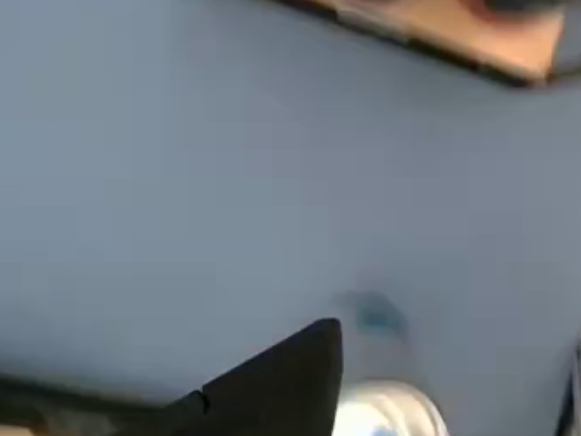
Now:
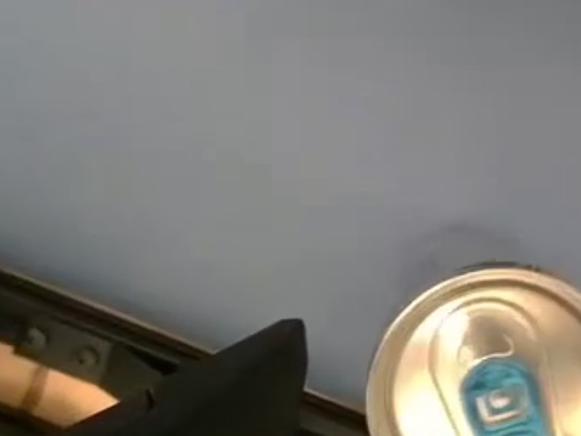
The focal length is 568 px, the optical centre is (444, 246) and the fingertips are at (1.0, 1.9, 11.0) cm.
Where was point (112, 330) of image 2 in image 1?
[105, 405]
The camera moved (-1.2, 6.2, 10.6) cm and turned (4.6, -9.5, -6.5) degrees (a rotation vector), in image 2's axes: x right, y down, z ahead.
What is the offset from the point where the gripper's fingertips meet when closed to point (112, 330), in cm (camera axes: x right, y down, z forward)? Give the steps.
In image 1: (105, 405)
Lens distortion: small
Without the rotation = (105, 405) rotated by (-4.6, 9.5, 6.5) degrees = (199, 408)
Shift in x = 199 - 112 = 87 px
Pixels from centre = 199 - 444 = -245 px
Depth = (focal length * move right - pixels from centre * move ahead) / shift = (568 * (-1.2) - (-245) * 10.6) / 87 = (-681.6 - (-2597)) / 87 = 1915.4 / 87 = 22.0 cm
Right of the camera ~ -13.0 cm
Down from the camera ~ 3.3 cm
Offset = (right, down, depth) - fingertips = (-13.0, 3.3, 22.0) - (1.0, 1.9, 11.0) = (-14.0, 1.4, 11.0) cm
Between the fingers? no
